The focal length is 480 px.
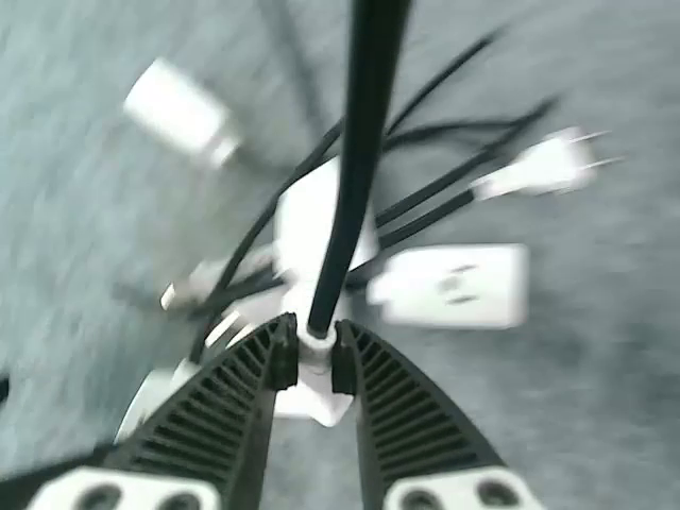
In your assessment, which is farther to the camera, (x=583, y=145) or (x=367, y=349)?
(x=583, y=145)

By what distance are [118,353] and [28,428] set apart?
0.061m

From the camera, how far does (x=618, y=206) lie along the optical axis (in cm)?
20.7

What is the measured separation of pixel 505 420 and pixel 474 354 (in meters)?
0.029

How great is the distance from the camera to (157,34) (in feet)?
0.903

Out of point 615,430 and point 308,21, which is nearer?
point 615,430

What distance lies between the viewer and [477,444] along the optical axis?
85 mm

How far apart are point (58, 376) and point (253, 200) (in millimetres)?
139

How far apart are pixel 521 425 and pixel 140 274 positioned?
19.9 centimetres

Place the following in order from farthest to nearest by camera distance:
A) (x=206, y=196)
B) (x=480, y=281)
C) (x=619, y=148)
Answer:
(x=206, y=196) > (x=619, y=148) > (x=480, y=281)

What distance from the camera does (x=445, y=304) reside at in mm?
182

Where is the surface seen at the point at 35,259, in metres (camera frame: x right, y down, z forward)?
(-0.171, 0.006, 0.276)

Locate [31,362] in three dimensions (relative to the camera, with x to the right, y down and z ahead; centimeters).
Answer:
(-16.4, 6.1, 26.1)

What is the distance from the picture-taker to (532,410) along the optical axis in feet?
0.651

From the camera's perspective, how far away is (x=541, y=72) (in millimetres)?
223

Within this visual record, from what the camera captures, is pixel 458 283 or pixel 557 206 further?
pixel 557 206

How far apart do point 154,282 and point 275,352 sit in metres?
0.163

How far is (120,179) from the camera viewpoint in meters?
0.269

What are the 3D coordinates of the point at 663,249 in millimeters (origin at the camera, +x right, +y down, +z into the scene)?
(136, 0, 200)

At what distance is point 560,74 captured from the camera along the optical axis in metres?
0.221

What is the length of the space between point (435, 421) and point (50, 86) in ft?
0.991

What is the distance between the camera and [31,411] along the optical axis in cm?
25.1

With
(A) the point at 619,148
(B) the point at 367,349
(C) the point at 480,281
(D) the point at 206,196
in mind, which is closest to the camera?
(B) the point at 367,349
